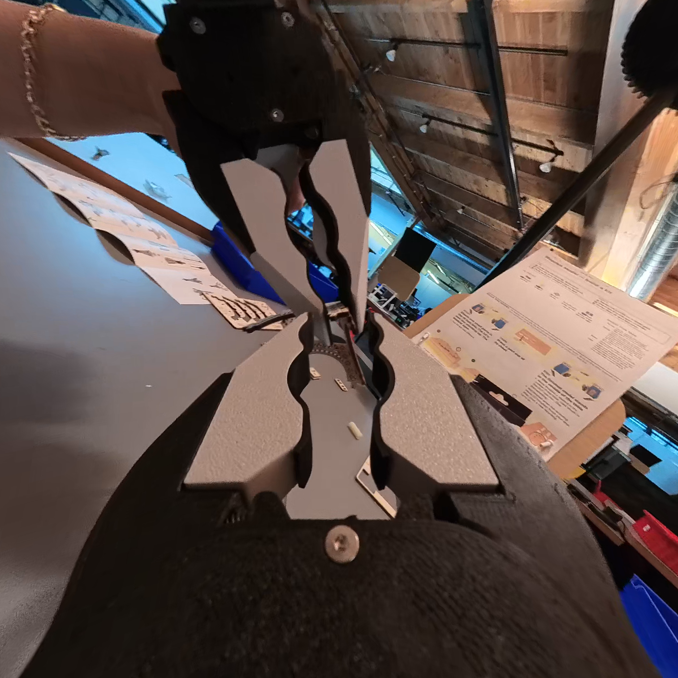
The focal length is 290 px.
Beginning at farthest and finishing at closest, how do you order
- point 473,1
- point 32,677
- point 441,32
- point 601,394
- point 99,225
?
1. point 441,32
2. point 473,1
3. point 601,394
4. point 99,225
5. point 32,677

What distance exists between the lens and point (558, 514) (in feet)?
0.187

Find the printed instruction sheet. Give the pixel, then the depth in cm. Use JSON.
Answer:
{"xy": [557, 332], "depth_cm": 52.4}

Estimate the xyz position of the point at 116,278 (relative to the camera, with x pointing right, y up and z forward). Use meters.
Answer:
(-0.267, 0.073, 0.352)

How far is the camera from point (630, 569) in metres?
1.263

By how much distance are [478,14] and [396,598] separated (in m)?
3.681

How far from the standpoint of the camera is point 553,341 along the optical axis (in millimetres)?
516

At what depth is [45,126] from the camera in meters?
0.176

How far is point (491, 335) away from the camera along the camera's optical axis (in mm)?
546

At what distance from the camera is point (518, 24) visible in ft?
8.656

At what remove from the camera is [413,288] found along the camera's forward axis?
6.926ft

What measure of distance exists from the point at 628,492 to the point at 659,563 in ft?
3.906

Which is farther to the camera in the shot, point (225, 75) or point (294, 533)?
point (225, 75)

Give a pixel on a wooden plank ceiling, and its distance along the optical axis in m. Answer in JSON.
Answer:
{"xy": [463, 88], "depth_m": 3.692}

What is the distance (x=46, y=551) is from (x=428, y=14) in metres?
4.881

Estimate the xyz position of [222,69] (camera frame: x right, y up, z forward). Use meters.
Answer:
(-0.051, 0.117, 0.128)

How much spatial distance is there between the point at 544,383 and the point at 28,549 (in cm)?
59.4

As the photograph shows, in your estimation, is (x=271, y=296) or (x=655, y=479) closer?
(x=271, y=296)

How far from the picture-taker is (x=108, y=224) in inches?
17.39
